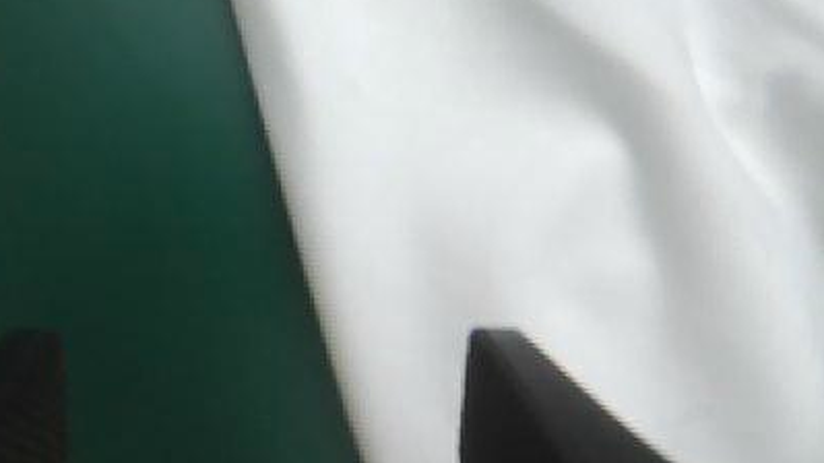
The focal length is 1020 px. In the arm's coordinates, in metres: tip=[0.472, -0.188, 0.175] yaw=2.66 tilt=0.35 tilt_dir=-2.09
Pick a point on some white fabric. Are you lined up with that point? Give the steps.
White fabric: pixel (593, 85)
Going straight down, the gripper lands at: (263, 283)
Offset right in the picture ≈ 0.067 m
Offset up in the picture ≈ 0.038 m
Picture right, in the arm's axes = (cos(yaw), sin(yaw)) = (cos(2.66), sin(2.66)) = (-0.886, 0.463)
Picture up, in the arm's axes = (-sin(yaw), cos(yaw)) = (-0.463, -0.886)
Move = offset right * picture right + offset up * picture up = 0.067 * (-0.886, 0.463) + 0.038 * (-0.463, -0.886) = (-0.077, -0.003) m
Target = tip + move = (0.472, -0.188) + (-0.077, -0.003) = (0.395, -0.191) m
Length of the move = sqrt((-0.077)^2 + (-0.003)^2) = 0.077 m
Lined up (within 0.02 m)? 0.077 >= 0.02, so no
